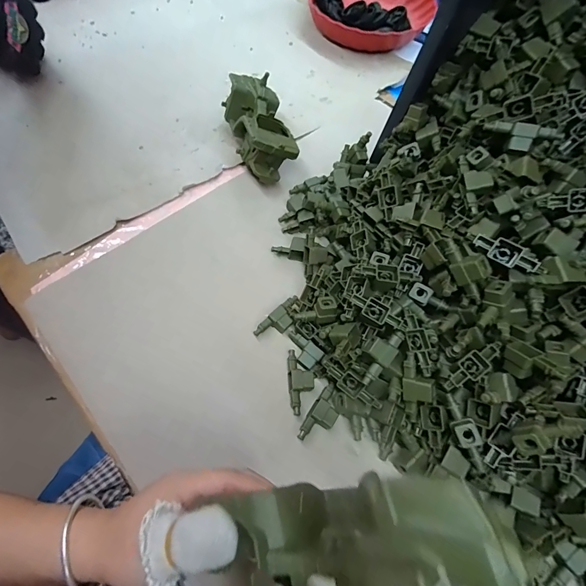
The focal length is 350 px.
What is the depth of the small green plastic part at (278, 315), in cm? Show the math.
Endpoints: (255, 336), (297, 296)
Actual span ~ 6.6 cm
Span in pixels = sqrt((297 - 255)**2 + (336 - 296)**2) = 58 px
Distance from the camera = focal length * actual span / span in pixels = 350 * 6.6 / 58 = 39.8 cm
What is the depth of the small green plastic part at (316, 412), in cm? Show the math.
Endpoints: (333, 385), (298, 439)
Actual span ~ 6.6 cm
Span in pixels = sqrt((333 - 298)**2 + (439 - 385)**2) = 64 px
Distance from the camera = focal length * actual span / span in pixels = 350 * 6.6 / 64 = 36.1 cm
